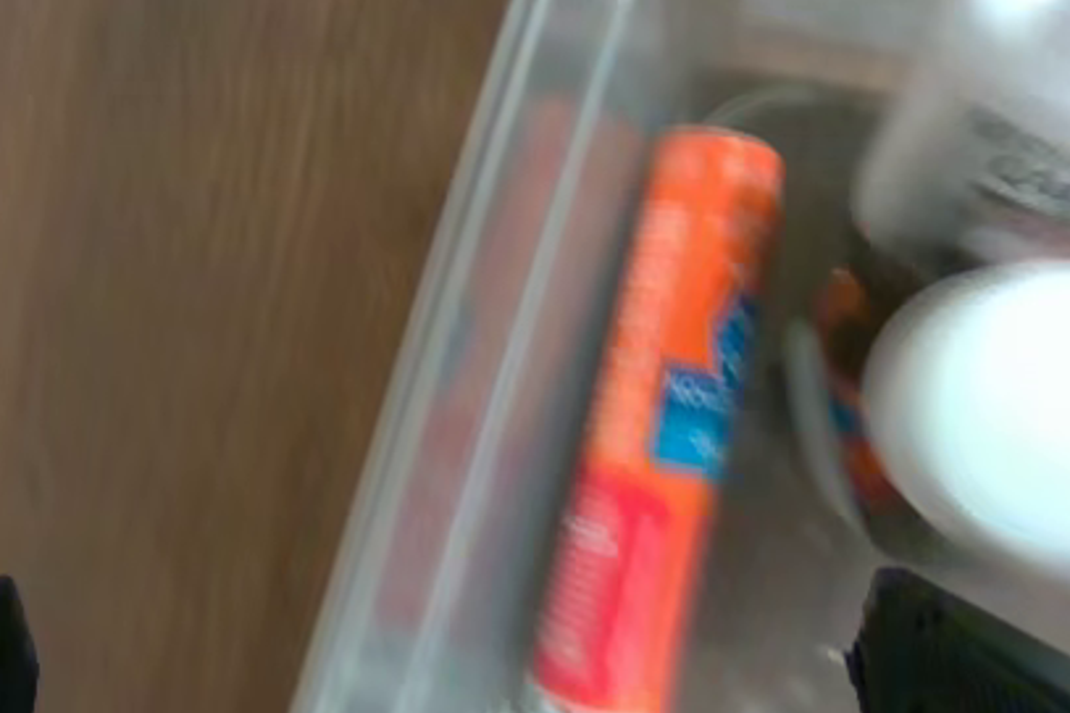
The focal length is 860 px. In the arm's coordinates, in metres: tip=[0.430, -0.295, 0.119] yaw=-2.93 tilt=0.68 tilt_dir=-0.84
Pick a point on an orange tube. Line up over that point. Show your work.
Orange tube: at (645, 448)
Spot straight below the gripper: (609, 527)
Gap right in the picture: about 0.008 m
Gap up in the picture: about 0.017 m
Picture right, in the arm's axes = (cos(yaw), sin(yaw)) = (cos(-2.93), sin(-2.93)) = (-0.978, -0.210)
Picture up, in the arm's axes = (-sin(yaw), cos(yaw)) = (0.210, -0.978)
Move = gap right * picture right + gap up * picture up = 0.008 * (-0.978, -0.210) + 0.017 * (0.210, -0.978) = (-0.004, -0.018) m
Goal = tip + move = (0.430, -0.295) + (-0.004, -0.018) = (0.426, -0.313) m
Distance to move = sqrt((-0.004)^2 + (-0.018)^2) = 0.018 m
Already lined up (within 0.02 m)? 0.018 < 0.02, so yes
